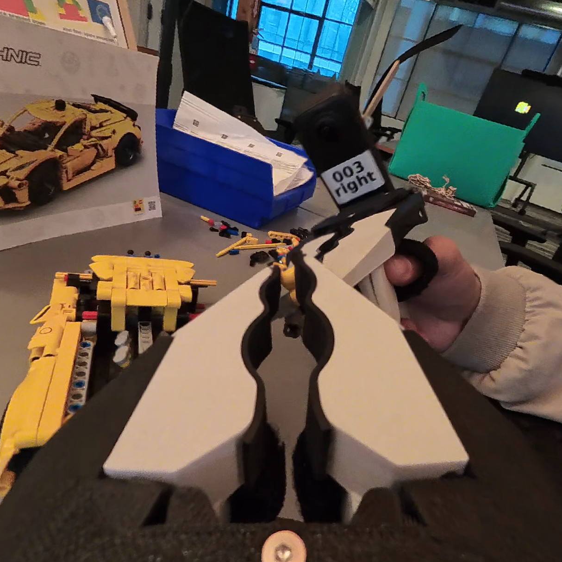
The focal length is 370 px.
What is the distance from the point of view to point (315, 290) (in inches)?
4.43

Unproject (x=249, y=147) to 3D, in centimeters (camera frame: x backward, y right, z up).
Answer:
(-69.9, -5.7, 24.2)

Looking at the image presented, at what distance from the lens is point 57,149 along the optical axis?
379mm

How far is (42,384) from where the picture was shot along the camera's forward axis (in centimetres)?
18.2

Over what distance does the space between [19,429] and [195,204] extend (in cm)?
47.9

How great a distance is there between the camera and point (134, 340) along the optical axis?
24.6cm

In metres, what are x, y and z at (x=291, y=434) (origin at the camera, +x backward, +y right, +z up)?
(-0.253, 0.008, -0.107)

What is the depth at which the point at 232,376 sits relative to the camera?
3.22 inches

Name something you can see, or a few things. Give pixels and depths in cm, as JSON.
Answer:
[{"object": "instruction booklet", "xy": [7, 140], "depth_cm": 33.4}]

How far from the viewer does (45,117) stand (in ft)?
1.18

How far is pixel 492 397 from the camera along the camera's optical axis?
0.30m

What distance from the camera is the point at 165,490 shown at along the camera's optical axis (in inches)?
2.38

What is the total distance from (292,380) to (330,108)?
204 millimetres
